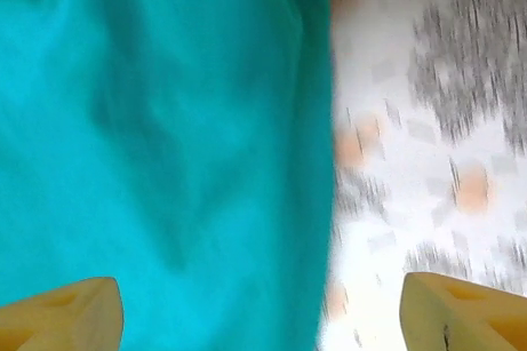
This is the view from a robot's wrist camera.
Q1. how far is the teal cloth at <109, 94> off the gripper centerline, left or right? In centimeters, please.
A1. 6.2 cm to the left

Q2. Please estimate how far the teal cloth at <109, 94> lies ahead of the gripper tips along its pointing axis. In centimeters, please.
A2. 10.5 cm

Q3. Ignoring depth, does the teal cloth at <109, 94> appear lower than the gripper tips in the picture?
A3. no

